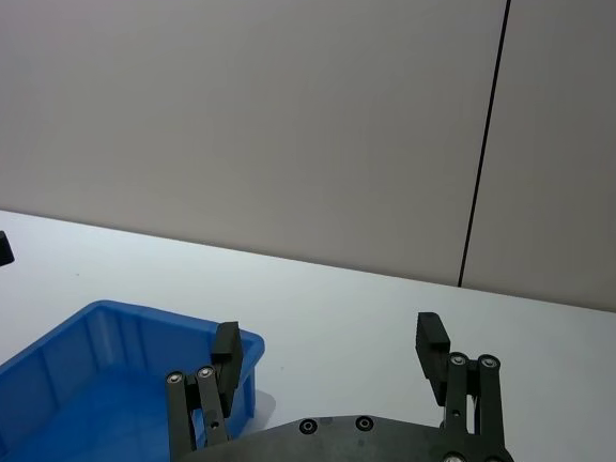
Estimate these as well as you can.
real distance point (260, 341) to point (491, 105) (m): 0.366
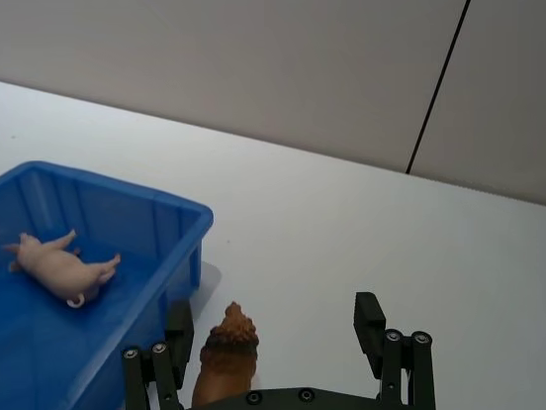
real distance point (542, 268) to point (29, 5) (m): 0.723
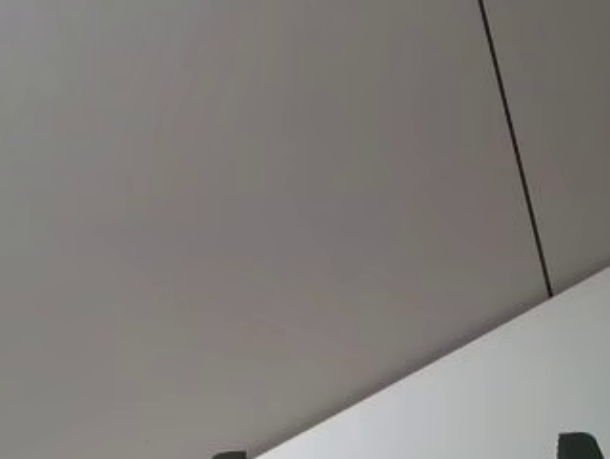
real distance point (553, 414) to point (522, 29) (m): 0.298
